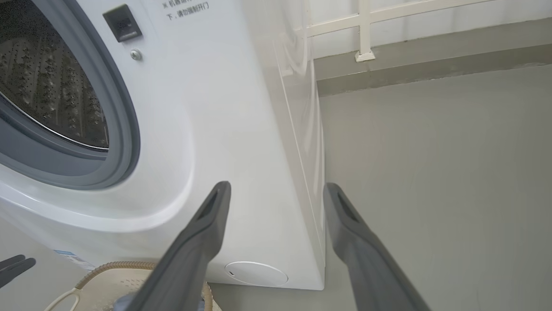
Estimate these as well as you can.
range pixel (238, 39) to the white railing at (364, 17) (cm):
83.5
closer to viewer the white railing at (364, 17) vs pixel (126, 253):
pixel (126, 253)
pixel (54, 133) vs pixel (178, 216) nearer camera:
pixel (178, 216)
